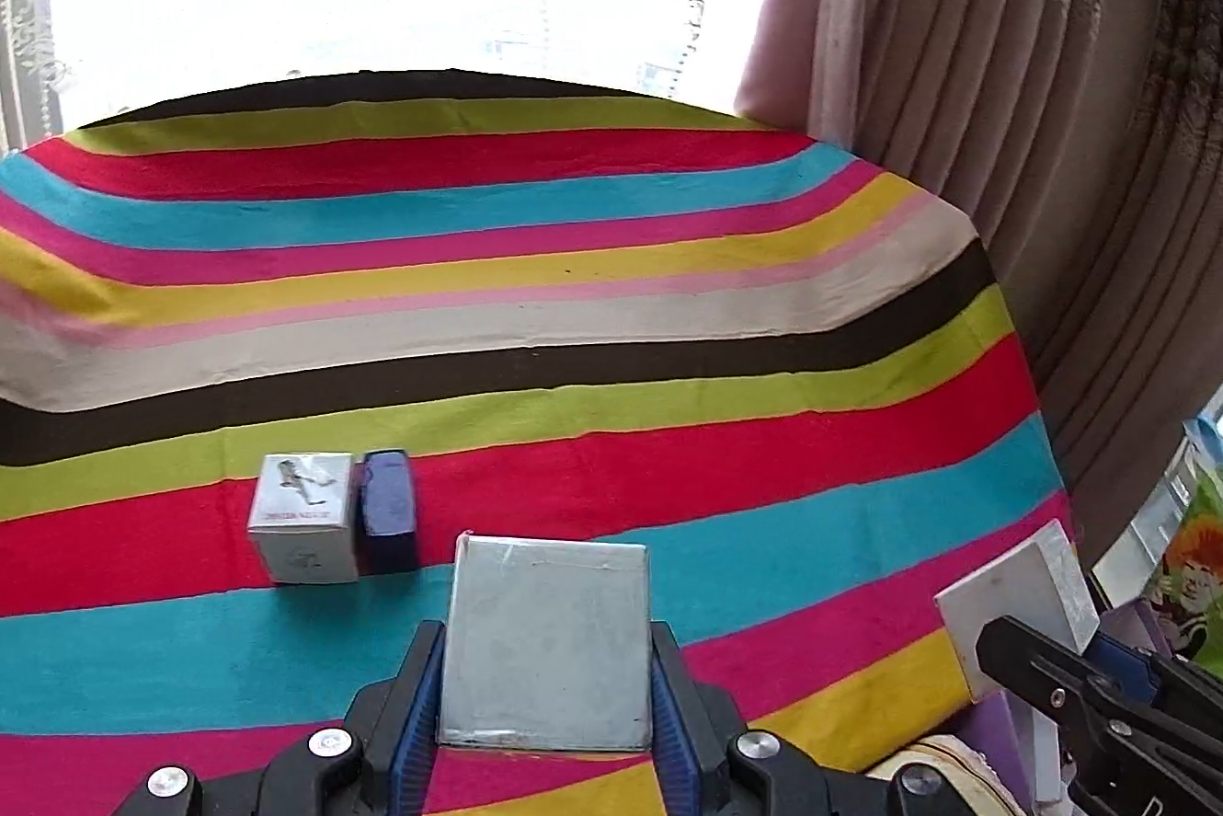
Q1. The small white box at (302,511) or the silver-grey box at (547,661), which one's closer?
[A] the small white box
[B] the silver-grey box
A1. B

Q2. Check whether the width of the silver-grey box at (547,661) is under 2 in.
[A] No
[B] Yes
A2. B

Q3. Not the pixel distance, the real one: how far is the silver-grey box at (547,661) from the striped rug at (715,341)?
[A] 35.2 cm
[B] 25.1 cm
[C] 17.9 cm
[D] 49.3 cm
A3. A

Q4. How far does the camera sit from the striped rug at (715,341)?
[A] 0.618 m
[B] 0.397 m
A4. B

